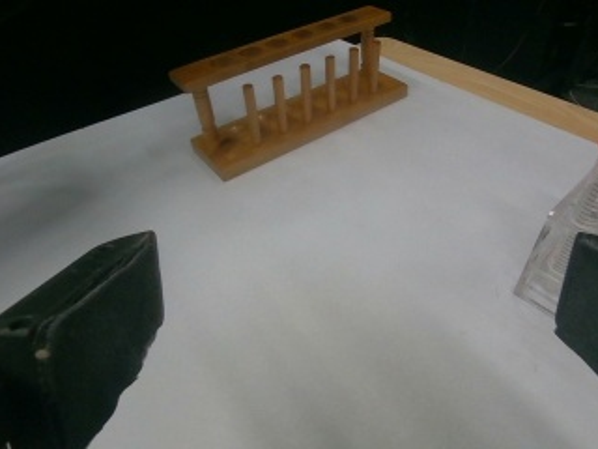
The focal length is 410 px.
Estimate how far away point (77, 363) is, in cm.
6.2
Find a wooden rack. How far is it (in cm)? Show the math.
Pixel: (236, 144)
Edges: (276, 36), (311, 139)
Size in pixels = √((311 − 276)² + (139 − 36)²) = 109 px
Actual size ≈ 10.2 cm
Distance = focal length × actual size ÷ size in pixels = 410 × 10.2 ÷ 109 = 38.4 cm
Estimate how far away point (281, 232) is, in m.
0.32
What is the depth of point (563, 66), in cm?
148.1
